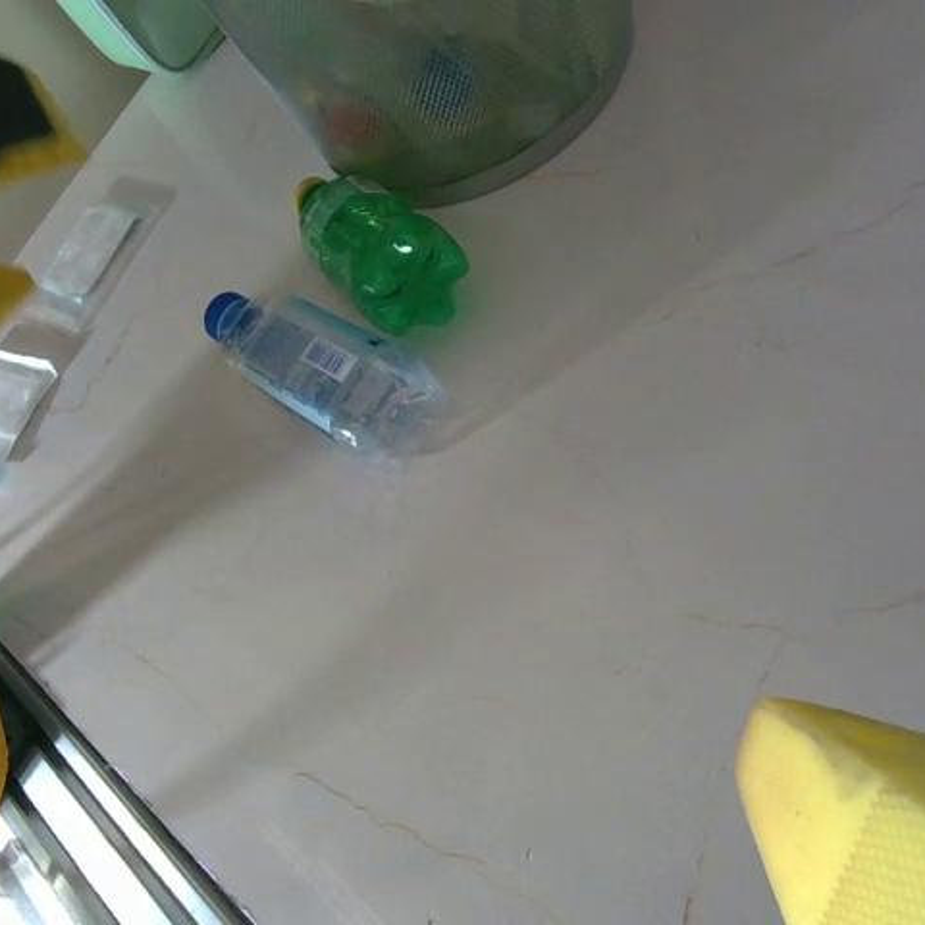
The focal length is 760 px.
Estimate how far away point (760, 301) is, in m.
0.35
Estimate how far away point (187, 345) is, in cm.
52.0
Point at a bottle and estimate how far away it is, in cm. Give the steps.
Pixel: (388, 255)
Opposite edges: (339, 288), (413, 215)
Span in pixels = sqrt((413 - 339)^2 + (288 - 215)^2) = 104 px
Actual span: about 5.5 cm
Depth = focal length * actual span / span in pixels = 760 * 5.5 / 104 = 40.2 cm
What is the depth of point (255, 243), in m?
0.53
